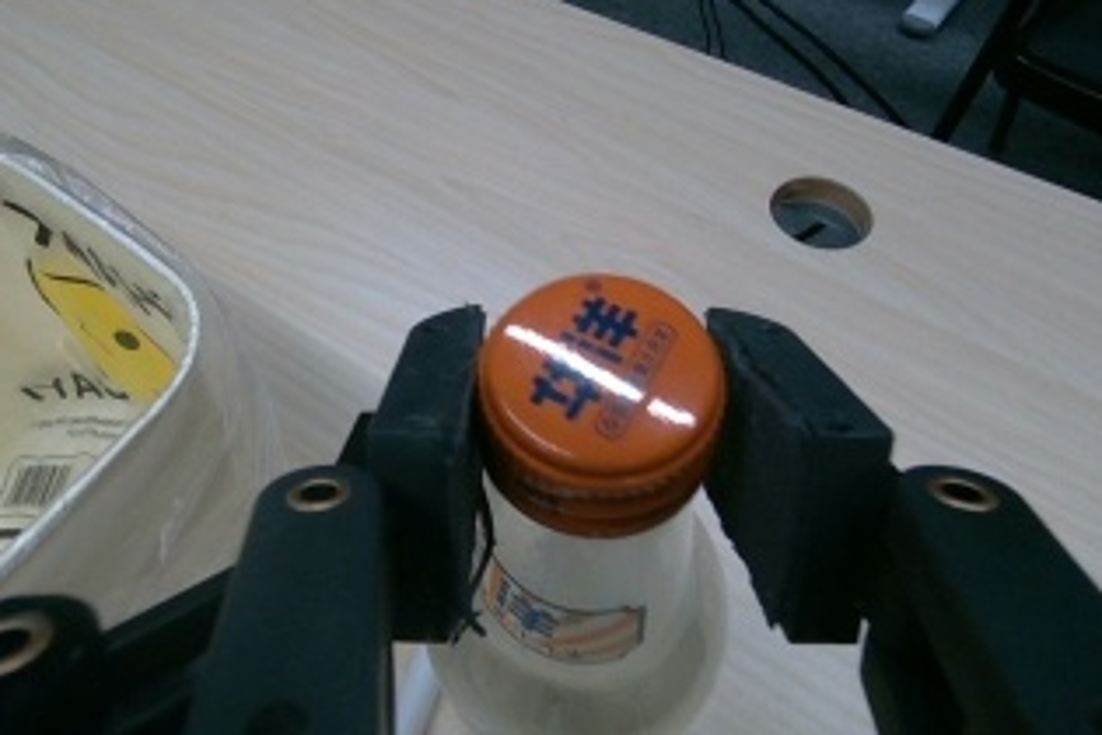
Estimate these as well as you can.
How wide is the orange cap where the fingers would close on it? Roughly is fine.
1 in
Depth of the orange cap from the viewer? Roughly is fine.
3 in
